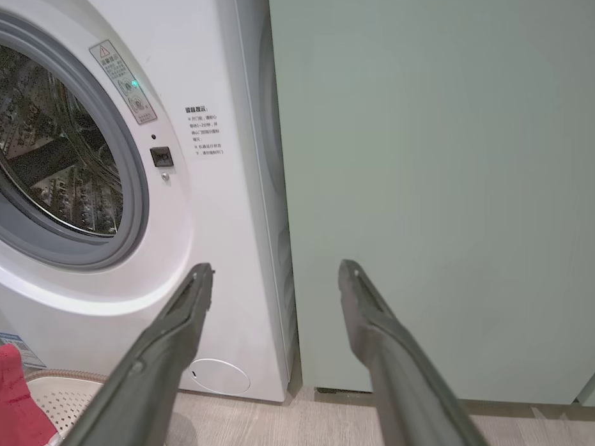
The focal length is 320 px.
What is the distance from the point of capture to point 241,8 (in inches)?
9.82

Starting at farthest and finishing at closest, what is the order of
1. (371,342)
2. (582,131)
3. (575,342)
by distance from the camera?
1. (575,342)
2. (582,131)
3. (371,342)

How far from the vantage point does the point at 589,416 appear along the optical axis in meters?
0.549

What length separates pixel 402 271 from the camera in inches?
14.85

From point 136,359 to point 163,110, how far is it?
0.992 feet

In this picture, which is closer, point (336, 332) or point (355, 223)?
point (355, 223)

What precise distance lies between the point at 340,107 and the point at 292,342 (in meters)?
0.389

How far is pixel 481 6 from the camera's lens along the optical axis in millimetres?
235

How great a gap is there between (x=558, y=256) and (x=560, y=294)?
6.0cm

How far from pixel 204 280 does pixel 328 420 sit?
0.583 metres

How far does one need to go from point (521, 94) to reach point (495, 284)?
21.3 cm

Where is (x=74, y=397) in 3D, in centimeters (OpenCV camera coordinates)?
(-38.9, 30.7, 50.5)

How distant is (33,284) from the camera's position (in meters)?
0.493

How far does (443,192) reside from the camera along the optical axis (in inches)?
12.58

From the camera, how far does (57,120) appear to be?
625 millimetres

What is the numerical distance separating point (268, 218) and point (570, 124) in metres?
0.295

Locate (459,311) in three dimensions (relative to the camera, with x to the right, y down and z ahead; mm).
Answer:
(203, 111, 403)

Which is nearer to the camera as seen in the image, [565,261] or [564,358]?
[565,261]

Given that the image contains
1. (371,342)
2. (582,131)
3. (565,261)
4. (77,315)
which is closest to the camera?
(371,342)

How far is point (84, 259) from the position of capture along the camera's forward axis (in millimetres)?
449

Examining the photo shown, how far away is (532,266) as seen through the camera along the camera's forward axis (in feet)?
1.171

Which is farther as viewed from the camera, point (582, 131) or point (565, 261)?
point (565, 261)

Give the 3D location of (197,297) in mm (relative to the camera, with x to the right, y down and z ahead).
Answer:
(-28, 21, 86)
